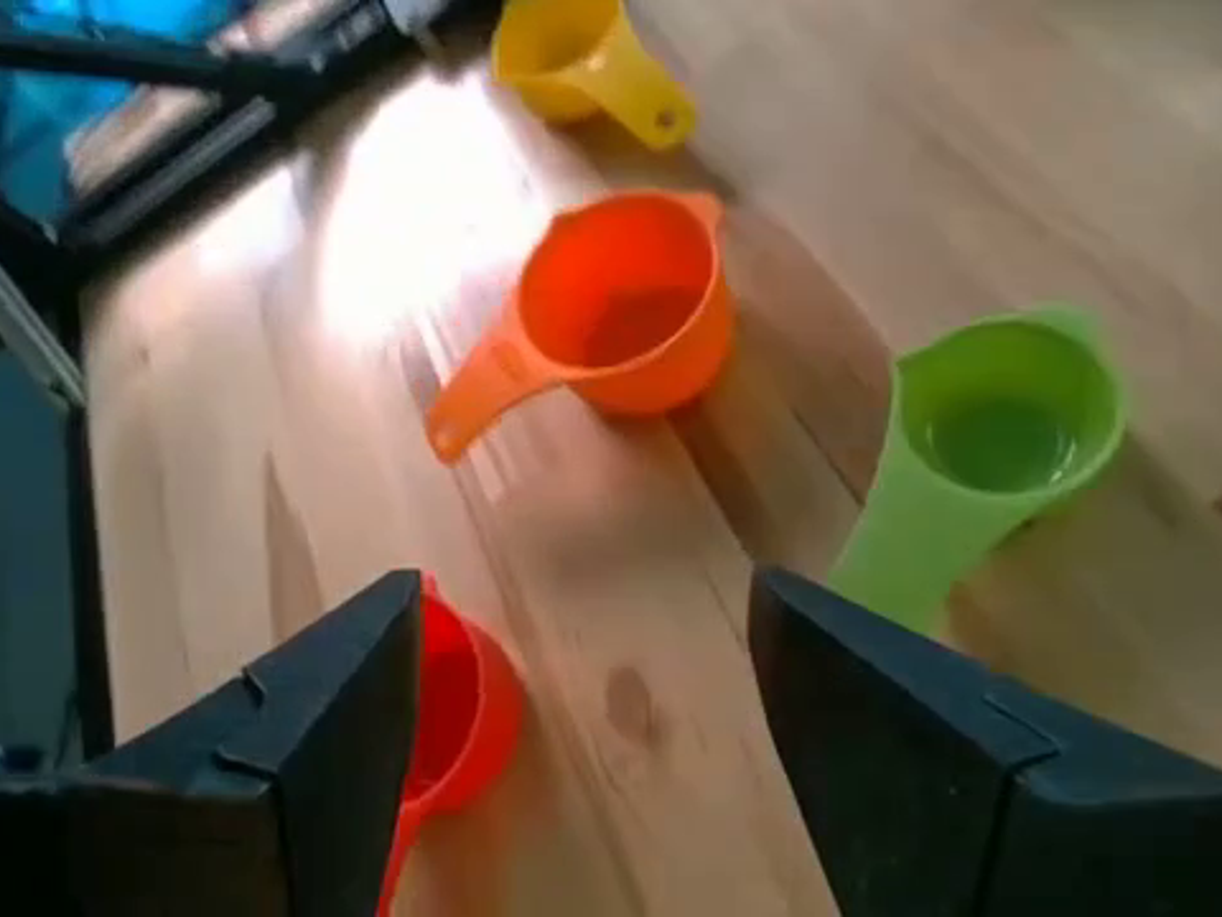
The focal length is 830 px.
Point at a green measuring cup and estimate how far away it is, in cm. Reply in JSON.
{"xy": [1006, 393], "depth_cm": 28.8}
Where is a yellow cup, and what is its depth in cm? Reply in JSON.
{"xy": [579, 85], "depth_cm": 39.8}
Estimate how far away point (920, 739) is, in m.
0.069
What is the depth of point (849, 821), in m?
0.081
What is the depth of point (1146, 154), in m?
0.310
